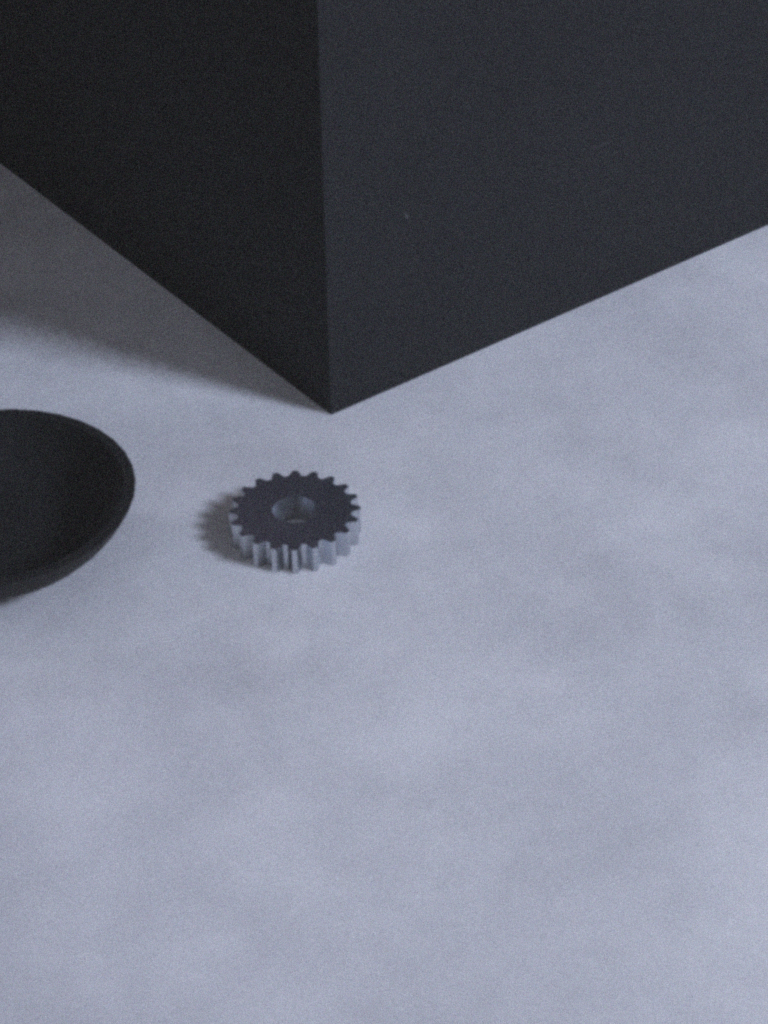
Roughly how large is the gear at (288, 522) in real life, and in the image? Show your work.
Physical size: about 3.5 cm
Edges: (229, 522), (360, 522)
Apparent size = 360 - 229 = 131 px
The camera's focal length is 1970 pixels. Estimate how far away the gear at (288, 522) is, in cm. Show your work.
Depth = focal length * physical size / apparent size = 1970 * 3.5 / 131 = 52.6 cm
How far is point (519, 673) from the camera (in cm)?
48.8
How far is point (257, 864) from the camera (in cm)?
43.9
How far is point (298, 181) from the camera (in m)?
0.542
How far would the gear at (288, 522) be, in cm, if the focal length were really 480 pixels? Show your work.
Depth = focal length * physical size / apparent size = 480 * 3.5 / 131 = 12.8 cm
